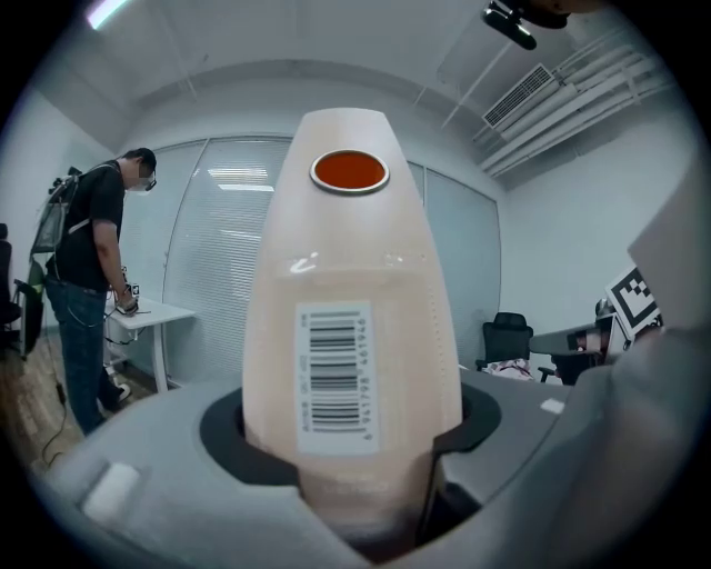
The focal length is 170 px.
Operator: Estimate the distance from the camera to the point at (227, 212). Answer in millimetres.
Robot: ~1099 millimetres.
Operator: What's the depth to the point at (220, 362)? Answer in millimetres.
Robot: ~1047 millimetres.
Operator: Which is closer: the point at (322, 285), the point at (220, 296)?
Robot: The point at (322, 285).
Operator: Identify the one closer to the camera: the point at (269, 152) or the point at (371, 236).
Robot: The point at (371, 236).
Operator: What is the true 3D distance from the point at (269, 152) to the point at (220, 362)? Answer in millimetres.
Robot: ~1838 millimetres.
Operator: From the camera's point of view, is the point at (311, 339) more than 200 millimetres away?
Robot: No.
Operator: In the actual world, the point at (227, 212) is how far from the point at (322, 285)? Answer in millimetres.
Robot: ~1532 millimetres.
